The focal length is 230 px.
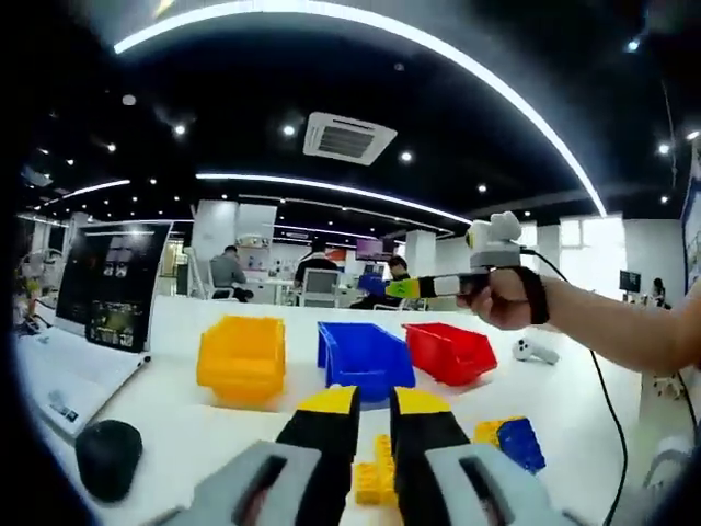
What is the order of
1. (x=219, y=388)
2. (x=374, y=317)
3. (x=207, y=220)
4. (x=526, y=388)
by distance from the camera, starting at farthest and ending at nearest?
(x=207, y=220) > (x=374, y=317) > (x=526, y=388) > (x=219, y=388)

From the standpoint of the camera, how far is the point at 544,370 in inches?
14.90

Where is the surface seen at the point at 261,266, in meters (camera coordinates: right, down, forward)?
(-1.835, -0.302, 3.681)

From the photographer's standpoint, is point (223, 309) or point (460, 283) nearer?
point (460, 283)

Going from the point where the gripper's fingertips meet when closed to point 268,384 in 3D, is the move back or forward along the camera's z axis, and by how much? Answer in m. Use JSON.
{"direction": "forward", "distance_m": 0.121}

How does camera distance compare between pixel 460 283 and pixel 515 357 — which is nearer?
pixel 460 283

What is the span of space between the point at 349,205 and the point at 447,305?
304.1 cm

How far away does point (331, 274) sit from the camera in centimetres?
279.0

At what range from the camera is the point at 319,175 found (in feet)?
12.066

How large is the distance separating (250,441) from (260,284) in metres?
3.115

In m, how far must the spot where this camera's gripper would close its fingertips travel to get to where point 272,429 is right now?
0.163

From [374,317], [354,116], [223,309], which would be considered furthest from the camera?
[354,116]

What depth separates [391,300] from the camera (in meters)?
2.580

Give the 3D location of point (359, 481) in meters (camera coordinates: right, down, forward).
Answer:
(-0.006, 0.149, 0.128)

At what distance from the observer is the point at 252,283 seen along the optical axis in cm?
290.6

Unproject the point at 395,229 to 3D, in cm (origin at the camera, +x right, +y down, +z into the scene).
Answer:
(76.0, -147.2, 607.6)

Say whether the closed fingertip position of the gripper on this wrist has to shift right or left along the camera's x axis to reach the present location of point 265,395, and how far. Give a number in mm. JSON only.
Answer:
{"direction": "left", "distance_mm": 125}

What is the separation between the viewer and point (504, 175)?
9.631ft

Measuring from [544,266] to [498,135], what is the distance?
315.1 cm

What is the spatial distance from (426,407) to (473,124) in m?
2.911

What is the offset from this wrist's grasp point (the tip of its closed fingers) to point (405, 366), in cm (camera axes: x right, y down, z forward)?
(5.7, 6.6, 18.7)

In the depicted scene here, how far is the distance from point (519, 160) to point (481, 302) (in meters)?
3.455

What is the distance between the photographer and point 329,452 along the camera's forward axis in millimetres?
62

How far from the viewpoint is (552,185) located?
2731 mm

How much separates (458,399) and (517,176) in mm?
3912

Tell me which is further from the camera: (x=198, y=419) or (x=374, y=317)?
(x=374, y=317)

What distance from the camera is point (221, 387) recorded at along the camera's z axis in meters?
0.219
